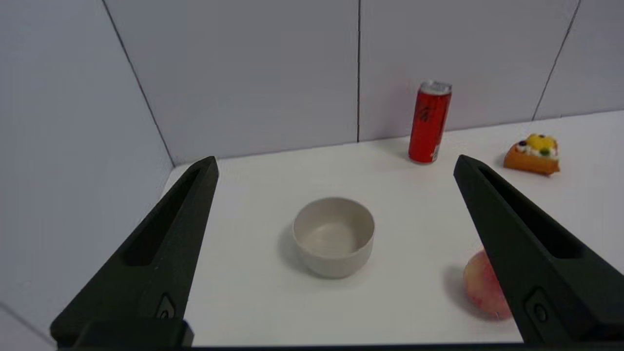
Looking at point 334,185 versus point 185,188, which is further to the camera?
point 334,185

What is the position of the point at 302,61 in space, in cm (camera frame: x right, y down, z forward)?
(-2.5, -21.6, 57.3)

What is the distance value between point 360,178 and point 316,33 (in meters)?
0.268

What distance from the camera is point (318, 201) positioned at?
1.531ft

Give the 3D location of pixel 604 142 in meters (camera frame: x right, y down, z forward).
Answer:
(0.570, -0.074, 0.616)

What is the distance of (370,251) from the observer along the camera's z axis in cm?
41.8

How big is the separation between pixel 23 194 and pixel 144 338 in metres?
0.353

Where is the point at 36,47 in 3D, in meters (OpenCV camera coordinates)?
(-0.306, -0.144, 0.340)

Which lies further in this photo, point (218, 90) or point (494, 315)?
point (218, 90)

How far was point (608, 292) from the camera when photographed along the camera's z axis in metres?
0.065

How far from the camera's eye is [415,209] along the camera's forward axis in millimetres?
508

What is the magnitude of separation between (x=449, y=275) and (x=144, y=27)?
594 millimetres

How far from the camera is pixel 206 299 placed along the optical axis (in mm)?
411

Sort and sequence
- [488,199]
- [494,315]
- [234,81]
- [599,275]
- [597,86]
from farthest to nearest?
1. [597,86]
2. [234,81]
3. [494,315]
4. [488,199]
5. [599,275]

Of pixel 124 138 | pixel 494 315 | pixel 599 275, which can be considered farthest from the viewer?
pixel 124 138

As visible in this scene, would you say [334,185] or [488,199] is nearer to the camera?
[488,199]

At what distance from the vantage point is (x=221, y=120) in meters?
0.627

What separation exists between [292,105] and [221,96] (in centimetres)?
13.7

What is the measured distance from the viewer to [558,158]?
0.533 metres

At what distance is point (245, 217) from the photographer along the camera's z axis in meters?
0.528

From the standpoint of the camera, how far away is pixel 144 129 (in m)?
0.563

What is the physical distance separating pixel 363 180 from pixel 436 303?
0.258m

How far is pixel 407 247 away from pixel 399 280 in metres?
0.058
